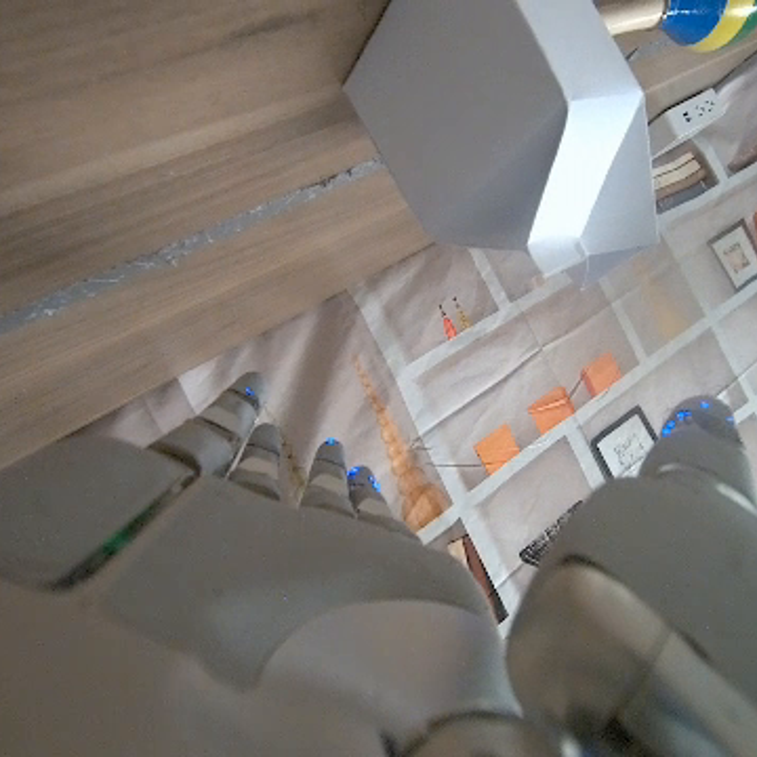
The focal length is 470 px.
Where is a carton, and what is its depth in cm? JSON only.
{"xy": [505, 123], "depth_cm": 16.8}
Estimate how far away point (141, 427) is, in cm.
46.2
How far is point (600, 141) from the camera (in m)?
0.182
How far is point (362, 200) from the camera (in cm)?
34.2
